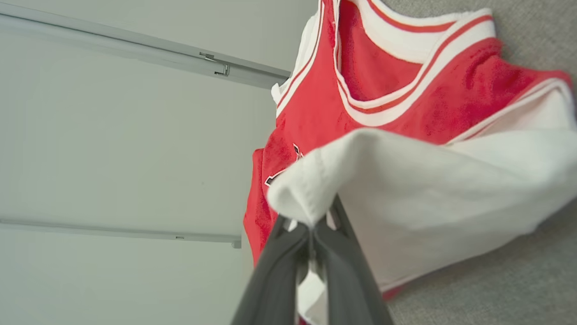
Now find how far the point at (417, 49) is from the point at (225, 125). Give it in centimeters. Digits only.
70.6

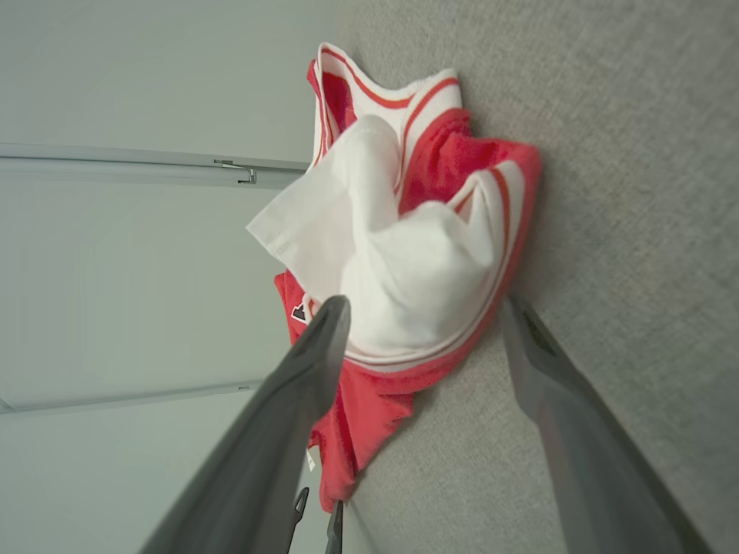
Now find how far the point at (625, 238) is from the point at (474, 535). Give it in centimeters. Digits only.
15.6

